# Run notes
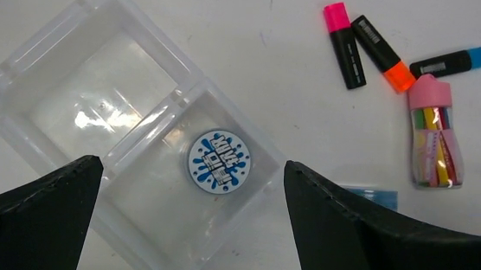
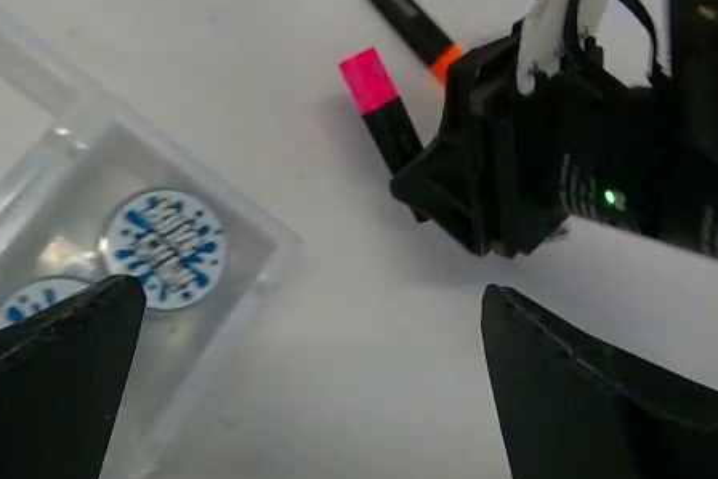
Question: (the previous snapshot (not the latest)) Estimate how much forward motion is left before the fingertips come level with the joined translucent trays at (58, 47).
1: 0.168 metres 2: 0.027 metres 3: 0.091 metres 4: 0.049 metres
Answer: 1

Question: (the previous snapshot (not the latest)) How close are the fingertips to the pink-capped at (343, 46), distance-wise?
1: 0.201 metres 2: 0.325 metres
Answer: 2

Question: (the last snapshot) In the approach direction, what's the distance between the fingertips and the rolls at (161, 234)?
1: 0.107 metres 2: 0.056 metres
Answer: 1

